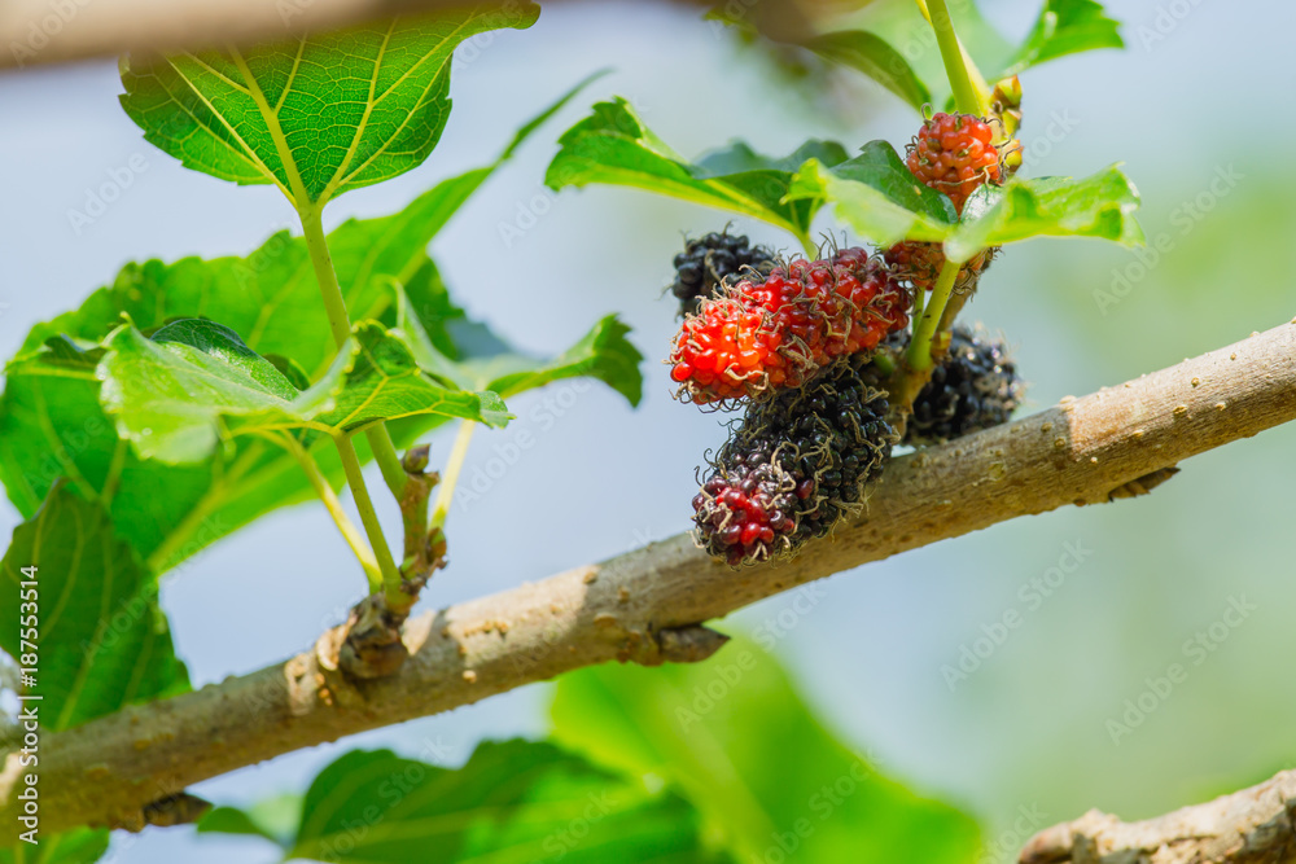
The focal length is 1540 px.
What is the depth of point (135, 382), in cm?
13.7
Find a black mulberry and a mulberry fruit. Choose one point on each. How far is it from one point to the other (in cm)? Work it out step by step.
Black mulberry: at (795, 468), depth ≈ 15.2 cm
Mulberry fruit: at (786, 327), depth ≈ 15.3 cm
Gap in the image plane ≈ 1.4 cm
Depth gap = 15.3 − 15.2 = 0.1 cm
Straight-line distance = √(gap in the image plane² + depth gap²) = √(1.4² + 0.1²) = 1.4 cm
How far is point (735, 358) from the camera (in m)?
0.152
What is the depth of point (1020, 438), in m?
0.160
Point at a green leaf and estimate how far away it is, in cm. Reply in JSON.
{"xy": [255, 397], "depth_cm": 14.4}
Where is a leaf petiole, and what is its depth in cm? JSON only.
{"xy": [341, 439], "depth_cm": 15.9}
